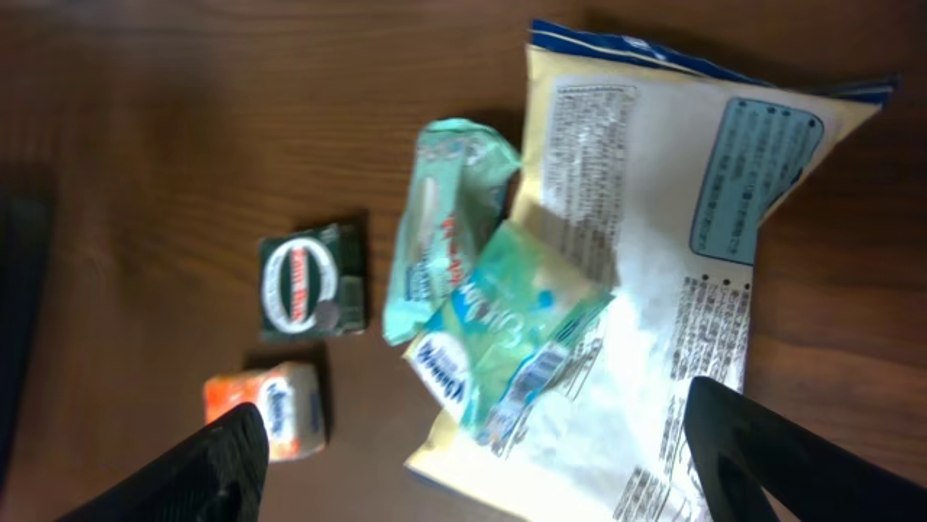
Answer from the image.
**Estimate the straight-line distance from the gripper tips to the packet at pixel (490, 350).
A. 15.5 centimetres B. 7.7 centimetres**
B

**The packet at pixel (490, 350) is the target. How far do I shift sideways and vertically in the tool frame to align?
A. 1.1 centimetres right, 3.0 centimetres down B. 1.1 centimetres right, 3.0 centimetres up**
A

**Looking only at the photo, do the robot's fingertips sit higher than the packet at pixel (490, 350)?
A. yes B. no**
B

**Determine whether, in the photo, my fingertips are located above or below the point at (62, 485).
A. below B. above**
B

